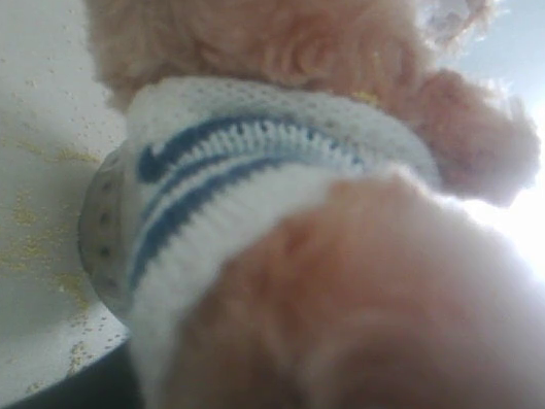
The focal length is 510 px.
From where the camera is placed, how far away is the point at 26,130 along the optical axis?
27.4 centimetres

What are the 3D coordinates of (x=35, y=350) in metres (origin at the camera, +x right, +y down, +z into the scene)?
(-0.119, 0.073, 0.263)

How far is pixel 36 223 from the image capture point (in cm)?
27.3

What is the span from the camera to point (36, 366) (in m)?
0.26

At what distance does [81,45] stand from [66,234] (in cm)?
12.3

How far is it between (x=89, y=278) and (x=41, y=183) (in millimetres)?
60

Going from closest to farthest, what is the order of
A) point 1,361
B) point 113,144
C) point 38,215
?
point 1,361 → point 38,215 → point 113,144

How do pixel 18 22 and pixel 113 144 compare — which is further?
pixel 113 144

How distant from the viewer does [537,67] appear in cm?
86.3

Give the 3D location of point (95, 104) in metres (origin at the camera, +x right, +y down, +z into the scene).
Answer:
(-0.114, -0.065, 0.331)

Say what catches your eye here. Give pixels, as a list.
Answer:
- striped shirt (268,173)

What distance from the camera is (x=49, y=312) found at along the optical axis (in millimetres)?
274

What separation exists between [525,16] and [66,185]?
0.80m

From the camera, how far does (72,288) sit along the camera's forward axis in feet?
0.96

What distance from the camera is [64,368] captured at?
279 mm

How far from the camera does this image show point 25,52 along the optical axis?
0.920 ft

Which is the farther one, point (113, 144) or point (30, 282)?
point (113, 144)

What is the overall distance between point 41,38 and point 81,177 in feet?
0.27
